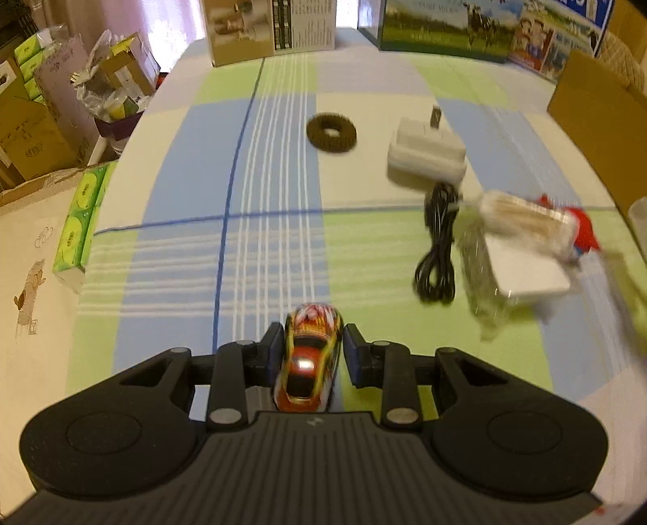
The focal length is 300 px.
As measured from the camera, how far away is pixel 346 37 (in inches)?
16.21

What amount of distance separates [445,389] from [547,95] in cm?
58.2

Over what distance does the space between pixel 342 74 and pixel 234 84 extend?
137 mm

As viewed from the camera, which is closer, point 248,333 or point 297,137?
point 248,333

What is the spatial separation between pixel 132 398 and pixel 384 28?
0.498 metres

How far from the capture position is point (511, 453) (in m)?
0.041

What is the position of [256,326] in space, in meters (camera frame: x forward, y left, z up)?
(0.178, 0.036, -0.042)

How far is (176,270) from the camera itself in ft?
0.648

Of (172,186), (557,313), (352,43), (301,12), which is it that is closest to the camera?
(557,313)

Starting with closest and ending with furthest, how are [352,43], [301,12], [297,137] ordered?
[297,137]
[301,12]
[352,43]

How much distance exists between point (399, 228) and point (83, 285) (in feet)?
0.829

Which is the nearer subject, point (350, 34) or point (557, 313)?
point (557, 313)

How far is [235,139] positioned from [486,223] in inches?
9.00

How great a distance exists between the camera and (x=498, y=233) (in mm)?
177

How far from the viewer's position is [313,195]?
0.757ft

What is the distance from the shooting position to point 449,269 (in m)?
0.187

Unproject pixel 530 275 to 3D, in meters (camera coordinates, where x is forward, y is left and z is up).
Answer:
(0.153, -0.134, -0.011)

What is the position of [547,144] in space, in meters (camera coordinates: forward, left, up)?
(0.284, -0.299, 0.145)

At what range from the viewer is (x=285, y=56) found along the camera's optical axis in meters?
0.367

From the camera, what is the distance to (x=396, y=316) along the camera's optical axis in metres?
0.181

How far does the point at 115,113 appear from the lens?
2.200ft

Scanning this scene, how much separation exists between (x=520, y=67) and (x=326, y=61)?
0.430 meters

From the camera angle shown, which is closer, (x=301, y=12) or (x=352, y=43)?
(x=301, y=12)
